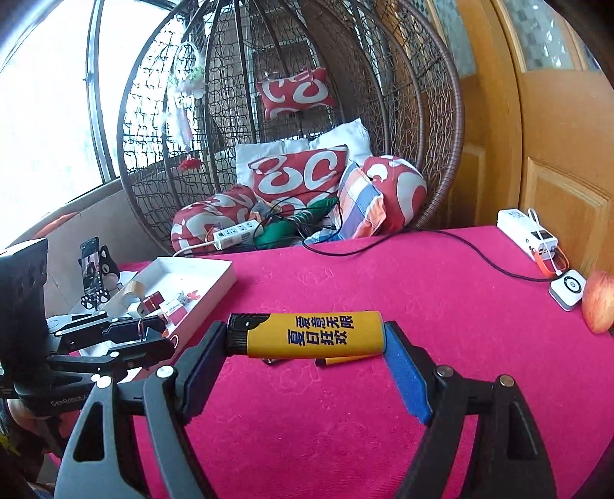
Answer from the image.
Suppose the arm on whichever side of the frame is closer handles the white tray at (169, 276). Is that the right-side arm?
No
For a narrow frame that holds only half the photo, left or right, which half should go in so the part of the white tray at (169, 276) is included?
Left
